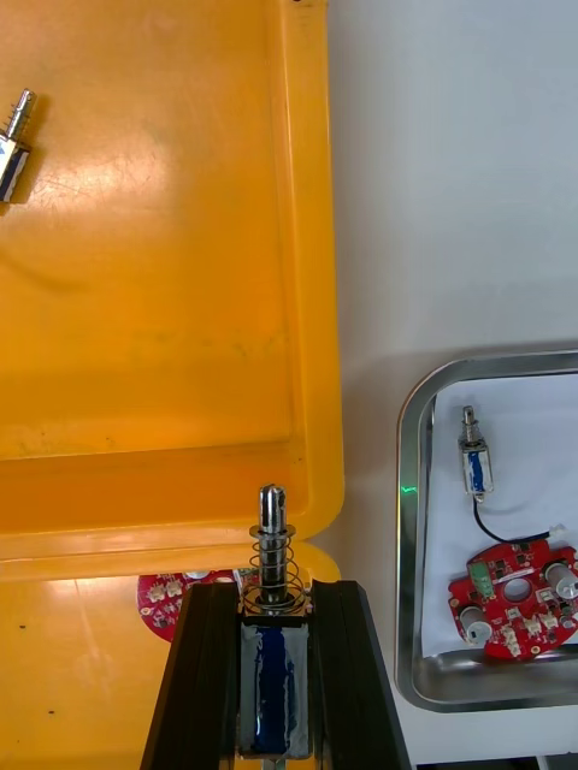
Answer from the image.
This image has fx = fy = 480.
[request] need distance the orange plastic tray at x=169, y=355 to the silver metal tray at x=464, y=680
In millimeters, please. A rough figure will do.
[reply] 304 millimeters.
